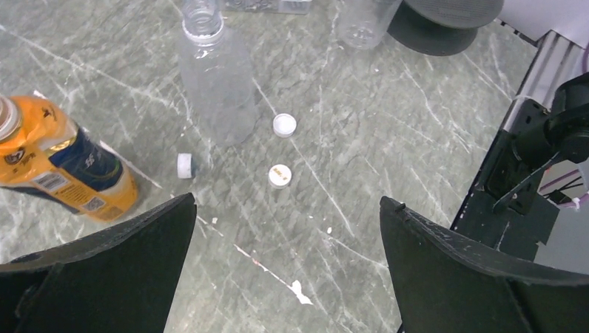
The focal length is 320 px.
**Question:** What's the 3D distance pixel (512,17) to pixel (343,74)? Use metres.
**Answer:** 0.402 metres

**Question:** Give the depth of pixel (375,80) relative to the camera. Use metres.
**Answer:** 0.495 metres

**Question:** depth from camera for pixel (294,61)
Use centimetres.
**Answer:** 48.6 centimetres

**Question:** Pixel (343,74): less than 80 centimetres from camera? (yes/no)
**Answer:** yes

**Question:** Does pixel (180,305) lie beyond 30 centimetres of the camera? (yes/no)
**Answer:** yes

